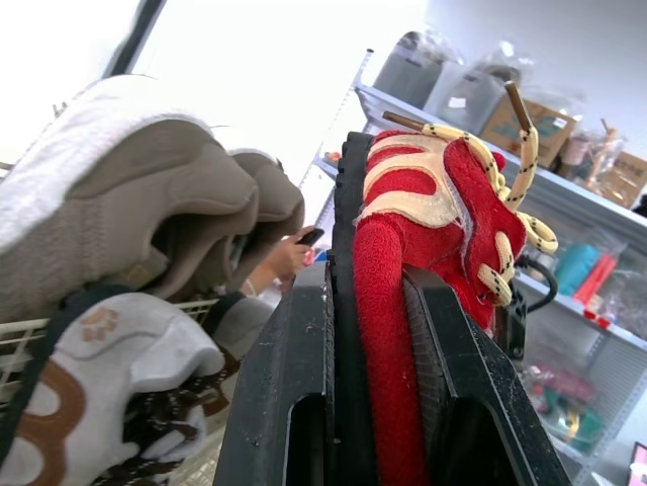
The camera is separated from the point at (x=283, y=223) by 0.302 metres.
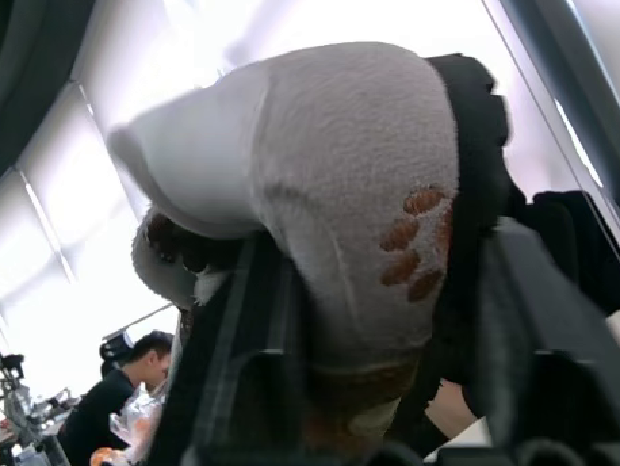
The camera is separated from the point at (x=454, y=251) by 0.073 metres.
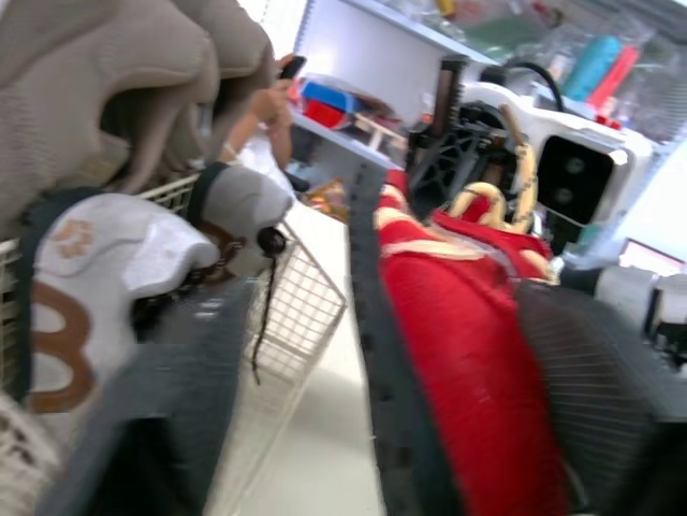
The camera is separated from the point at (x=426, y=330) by 0.101 metres.
